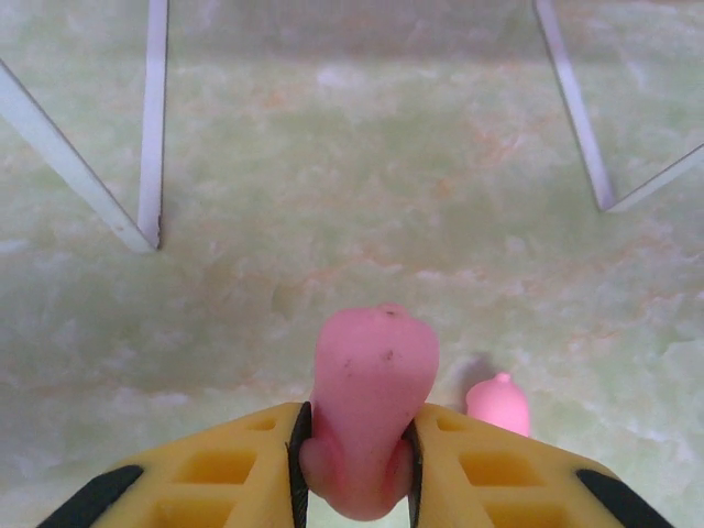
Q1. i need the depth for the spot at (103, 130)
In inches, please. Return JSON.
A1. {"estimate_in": 10.1}

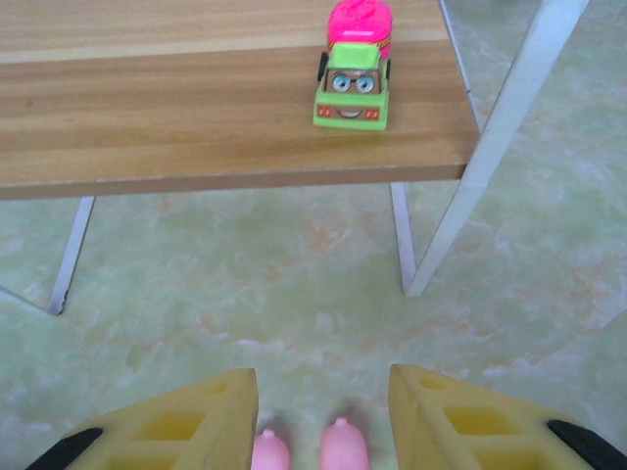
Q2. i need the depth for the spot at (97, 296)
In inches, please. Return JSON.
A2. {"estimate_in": 12.0}

